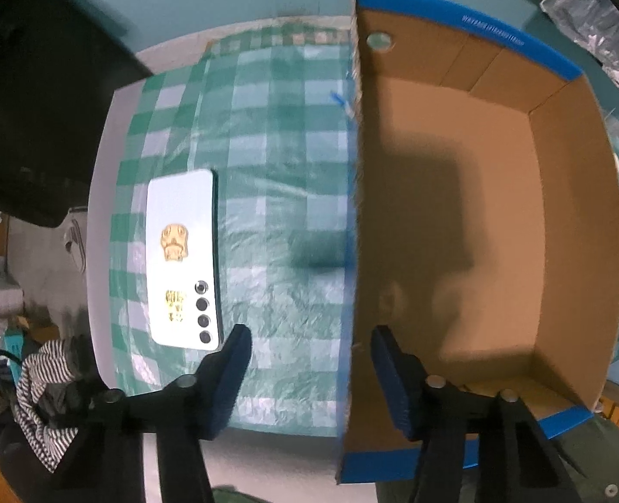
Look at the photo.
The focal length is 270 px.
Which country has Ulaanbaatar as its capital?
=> Ulaanbaatar is the capital of Mongolia.
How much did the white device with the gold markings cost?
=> The photo can't tell us what it cost.
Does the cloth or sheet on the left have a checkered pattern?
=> Yes, it has a green and white checkered pattern.
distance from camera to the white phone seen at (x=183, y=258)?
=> 0.218 metres.
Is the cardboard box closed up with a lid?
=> No, the cardboard box is open and you can see inside it.
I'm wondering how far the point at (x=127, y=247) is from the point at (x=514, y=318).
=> 0.399 metres.
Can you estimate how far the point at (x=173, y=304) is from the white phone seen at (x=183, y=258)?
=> 0.044 metres.
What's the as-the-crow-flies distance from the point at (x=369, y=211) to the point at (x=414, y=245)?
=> 0.047 metres.
